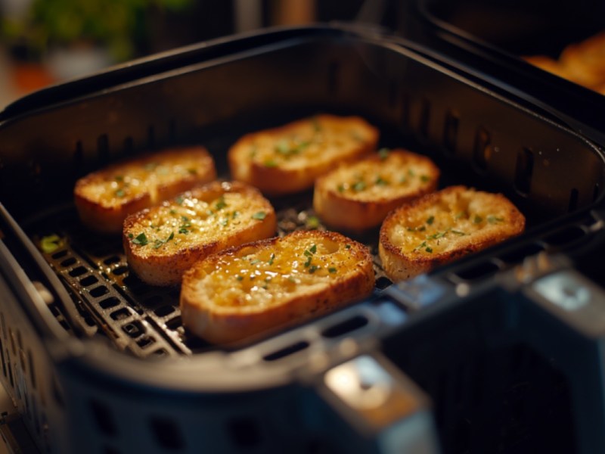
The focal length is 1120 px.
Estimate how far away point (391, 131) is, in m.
0.58
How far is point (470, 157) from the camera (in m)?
0.53
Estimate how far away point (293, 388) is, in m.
0.34
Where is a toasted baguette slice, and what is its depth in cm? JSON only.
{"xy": [273, 284], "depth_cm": 45.5}
